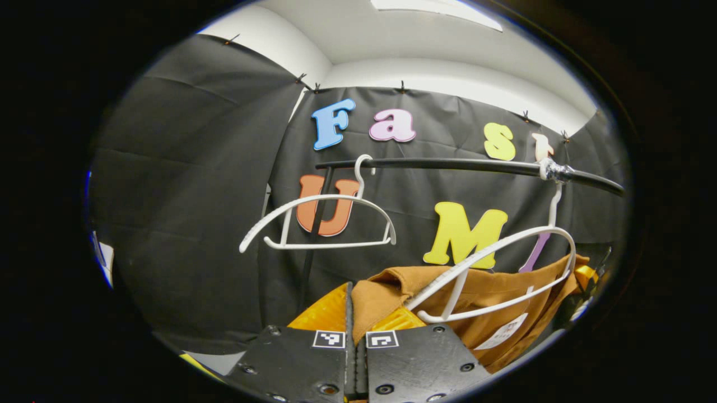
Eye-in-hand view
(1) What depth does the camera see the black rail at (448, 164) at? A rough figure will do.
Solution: 0.21 metres, roughly.
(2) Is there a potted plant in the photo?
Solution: No, there isn't.
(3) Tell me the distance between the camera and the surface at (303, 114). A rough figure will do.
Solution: It's 0.83 metres away.
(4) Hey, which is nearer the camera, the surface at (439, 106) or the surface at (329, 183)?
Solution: The closer one is the surface at (329, 183).
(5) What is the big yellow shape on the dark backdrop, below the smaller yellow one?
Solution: A letter M
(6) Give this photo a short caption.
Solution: Gripper at a clothes rail with brown fabric
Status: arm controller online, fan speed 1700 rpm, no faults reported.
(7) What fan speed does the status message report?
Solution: The reported fan speed is 1700 rpm.
